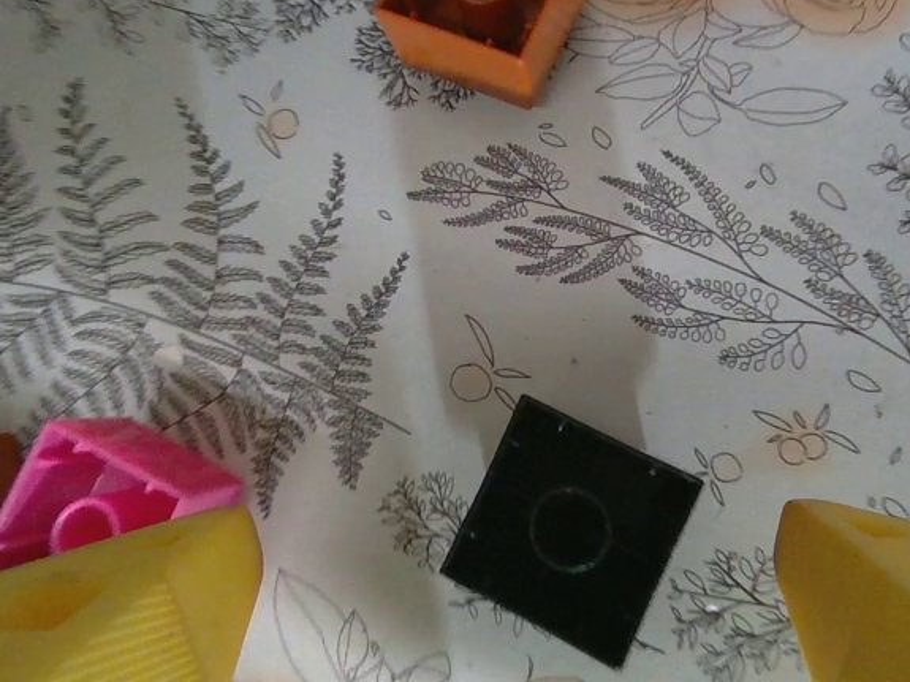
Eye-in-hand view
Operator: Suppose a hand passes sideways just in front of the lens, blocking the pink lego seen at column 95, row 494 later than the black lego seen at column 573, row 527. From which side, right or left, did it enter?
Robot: right
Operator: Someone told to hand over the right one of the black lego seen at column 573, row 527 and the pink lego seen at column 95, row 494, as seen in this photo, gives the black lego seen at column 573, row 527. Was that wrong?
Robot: no
